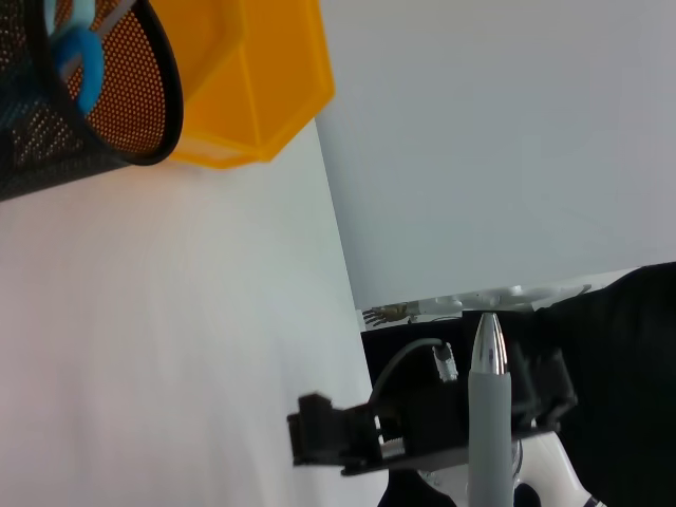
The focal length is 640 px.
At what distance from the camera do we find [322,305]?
0.69 meters

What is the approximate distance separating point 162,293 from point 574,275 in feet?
1.70

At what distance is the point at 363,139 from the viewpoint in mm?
805

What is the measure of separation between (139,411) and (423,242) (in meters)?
0.49

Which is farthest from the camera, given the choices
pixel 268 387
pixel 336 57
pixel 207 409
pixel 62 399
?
pixel 336 57

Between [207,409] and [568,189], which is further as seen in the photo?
[568,189]

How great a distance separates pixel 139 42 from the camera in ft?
0.93

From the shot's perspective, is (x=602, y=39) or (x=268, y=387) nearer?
(x=268, y=387)

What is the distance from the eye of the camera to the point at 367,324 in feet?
8.14

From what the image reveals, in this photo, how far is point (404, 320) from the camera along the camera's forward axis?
7.957ft

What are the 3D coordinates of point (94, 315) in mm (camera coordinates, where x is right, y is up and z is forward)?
(-131, -33, 360)

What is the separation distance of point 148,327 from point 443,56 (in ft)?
1.67

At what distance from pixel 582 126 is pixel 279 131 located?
16.11 inches

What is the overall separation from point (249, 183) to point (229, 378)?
0.606 feet

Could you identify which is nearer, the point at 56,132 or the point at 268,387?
the point at 56,132

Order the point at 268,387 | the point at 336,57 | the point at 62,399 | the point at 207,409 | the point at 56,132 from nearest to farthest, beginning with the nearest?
the point at 56,132 → the point at 62,399 → the point at 207,409 → the point at 268,387 → the point at 336,57

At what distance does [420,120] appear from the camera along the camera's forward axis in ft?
2.55

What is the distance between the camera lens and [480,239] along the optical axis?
78.2 centimetres

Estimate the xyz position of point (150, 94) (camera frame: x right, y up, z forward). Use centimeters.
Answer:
(-8.0, 7.2, 28.8)

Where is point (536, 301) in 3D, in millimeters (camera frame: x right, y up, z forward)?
(682, -151, 2147)

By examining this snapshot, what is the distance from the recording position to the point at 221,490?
44.5cm

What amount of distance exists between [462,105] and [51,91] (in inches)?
23.82

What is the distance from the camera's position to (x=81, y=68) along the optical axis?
0.24m
